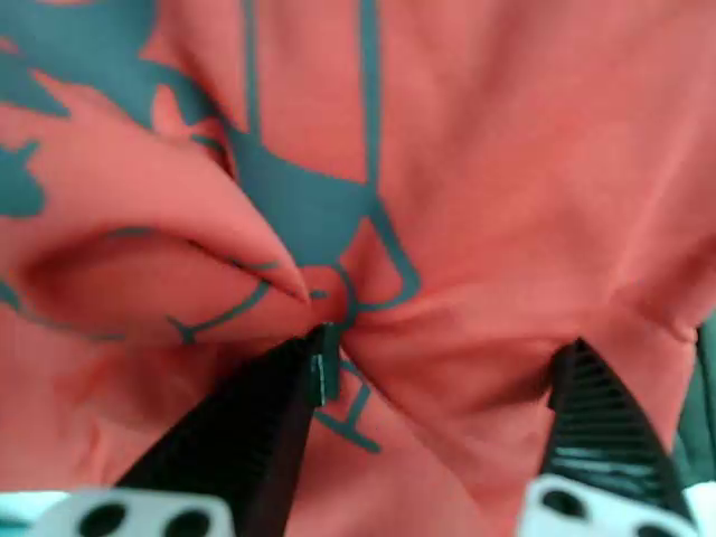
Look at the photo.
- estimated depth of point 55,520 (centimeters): 6.9
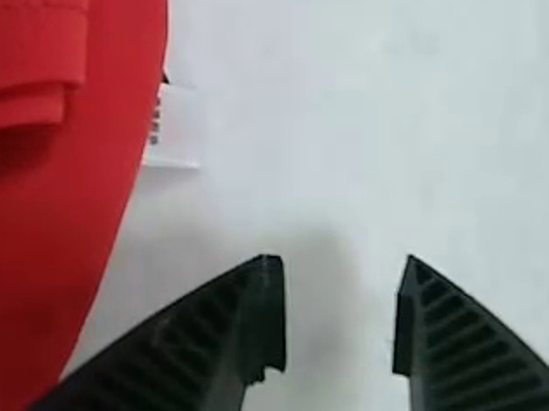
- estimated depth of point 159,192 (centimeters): 14.2
